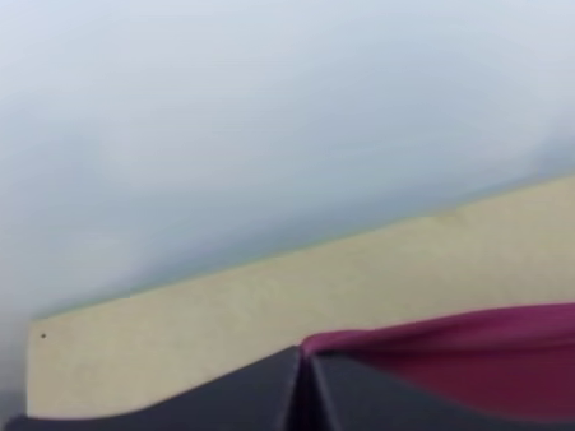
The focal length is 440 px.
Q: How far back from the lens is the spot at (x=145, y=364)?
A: Maybe 17.9 in.
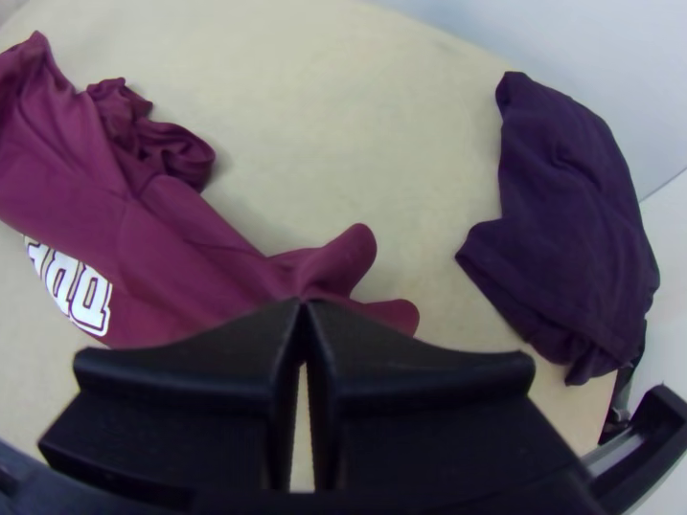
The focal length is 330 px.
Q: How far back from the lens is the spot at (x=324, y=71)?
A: Maybe 11.6 in.
